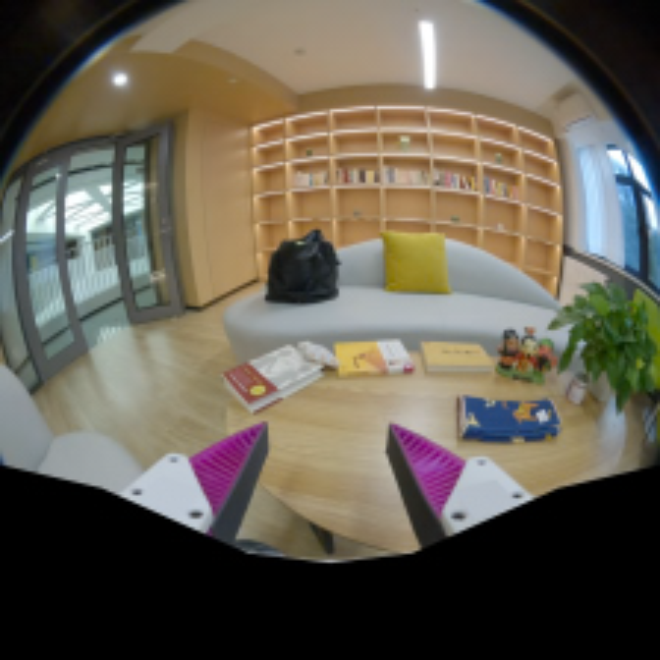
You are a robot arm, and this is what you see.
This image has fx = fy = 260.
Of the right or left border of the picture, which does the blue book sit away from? Left
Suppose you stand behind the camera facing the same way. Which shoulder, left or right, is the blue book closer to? Right
